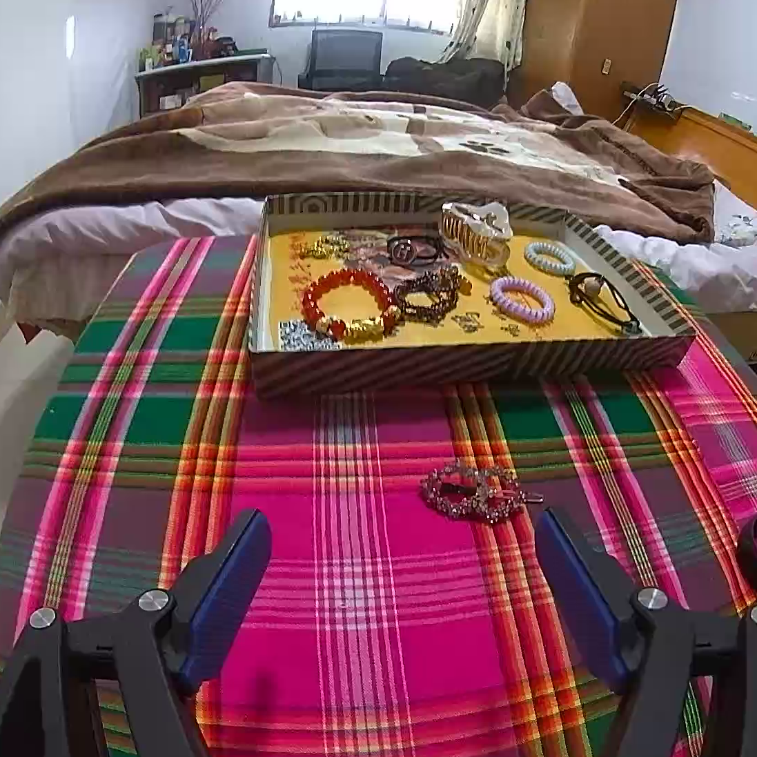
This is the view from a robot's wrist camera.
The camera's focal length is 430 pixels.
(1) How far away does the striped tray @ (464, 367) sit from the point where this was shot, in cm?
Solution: 23.9 centimeters
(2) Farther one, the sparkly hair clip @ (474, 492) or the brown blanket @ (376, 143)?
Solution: the brown blanket
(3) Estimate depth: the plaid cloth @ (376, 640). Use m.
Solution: 0.147 meters
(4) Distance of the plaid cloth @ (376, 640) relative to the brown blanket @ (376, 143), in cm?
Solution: 93.3 centimeters
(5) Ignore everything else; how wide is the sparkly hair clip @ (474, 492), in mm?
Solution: 26 millimeters
